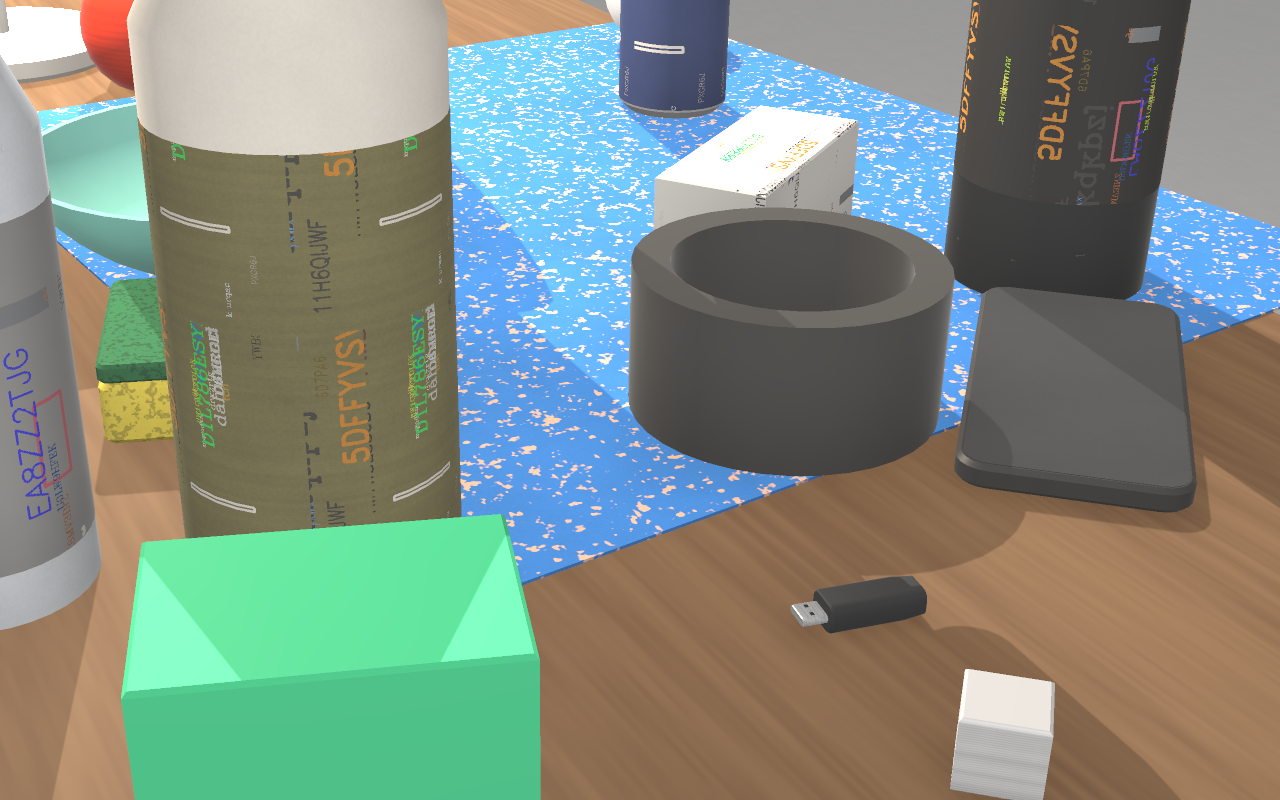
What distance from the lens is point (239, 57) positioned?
0.340 m

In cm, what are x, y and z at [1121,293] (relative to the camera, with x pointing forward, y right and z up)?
(62.1, 17.9, 4.0)

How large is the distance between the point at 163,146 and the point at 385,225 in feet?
0.163

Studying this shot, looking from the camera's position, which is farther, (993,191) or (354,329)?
(993,191)

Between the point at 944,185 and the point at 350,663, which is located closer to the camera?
the point at 350,663

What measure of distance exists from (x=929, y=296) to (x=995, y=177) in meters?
0.126

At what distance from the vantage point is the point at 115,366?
0.492m

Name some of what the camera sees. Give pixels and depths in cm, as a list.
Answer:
- plug (863, 604): 42.3 cm
- block (1003, 736): 36.1 cm

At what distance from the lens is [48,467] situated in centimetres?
41.1

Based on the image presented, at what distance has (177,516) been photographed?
46.9 centimetres

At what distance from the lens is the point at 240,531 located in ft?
1.289

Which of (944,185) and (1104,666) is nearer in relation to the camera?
(1104,666)

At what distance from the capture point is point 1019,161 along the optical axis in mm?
597

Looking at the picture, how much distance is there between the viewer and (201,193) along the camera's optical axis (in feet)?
1.170

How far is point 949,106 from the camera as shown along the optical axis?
4085mm

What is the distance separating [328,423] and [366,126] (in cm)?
6.9

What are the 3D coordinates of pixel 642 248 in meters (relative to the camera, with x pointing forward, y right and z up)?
(0.528, 0.001, 0.048)

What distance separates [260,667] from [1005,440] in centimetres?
28.6
